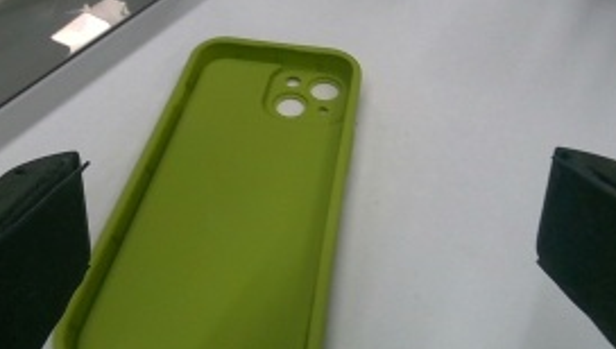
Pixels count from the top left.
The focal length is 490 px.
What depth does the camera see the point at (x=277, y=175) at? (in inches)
7.4 inches
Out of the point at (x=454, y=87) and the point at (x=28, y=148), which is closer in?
The point at (x=28, y=148)
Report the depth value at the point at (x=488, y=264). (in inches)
6.8 inches
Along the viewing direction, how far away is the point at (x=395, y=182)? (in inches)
7.5 inches
